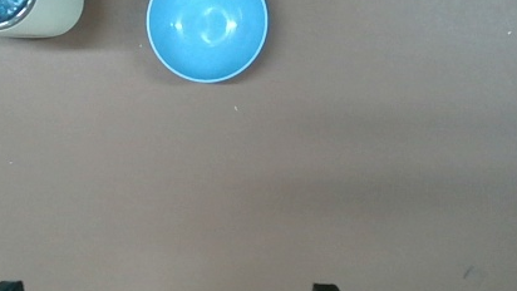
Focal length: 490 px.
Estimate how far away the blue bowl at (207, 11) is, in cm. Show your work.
Real span ~ 13.6 cm
Edges: (147, 21), (266, 21)
Apparent span = 266 - 147 = 119 px
Depth = focal length * real span / apparent span = 490 * 13.6 / 119 = 56.0 cm
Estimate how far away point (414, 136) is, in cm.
60.0
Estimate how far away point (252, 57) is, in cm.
55.6
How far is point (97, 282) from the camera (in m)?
0.644
